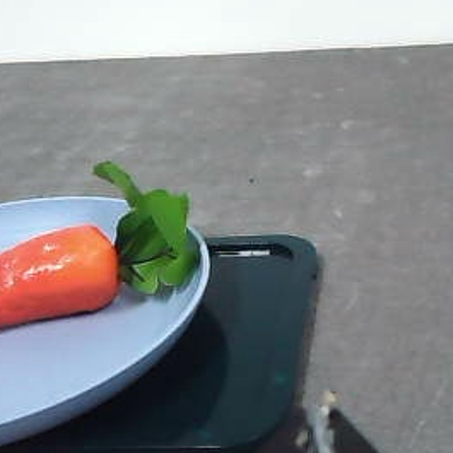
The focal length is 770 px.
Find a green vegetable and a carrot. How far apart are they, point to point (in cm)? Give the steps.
Green vegetable: pixel (159, 257), depth ≈ 37.0 cm
Carrot: pixel (60, 272), depth ≈ 34.9 cm
Offset across the image ≈ 4.1 cm
Depth offset = 37.0 - 34.9 = 2.1 cm
Straight-line distance = √(offset across the image² + depth offset²) = √(4.1² + 2.1²) = 4.6 cm
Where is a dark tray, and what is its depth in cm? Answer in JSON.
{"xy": [221, 392], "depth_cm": 32.4}
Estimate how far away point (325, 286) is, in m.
0.394
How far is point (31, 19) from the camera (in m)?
0.752
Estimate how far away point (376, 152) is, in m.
0.529
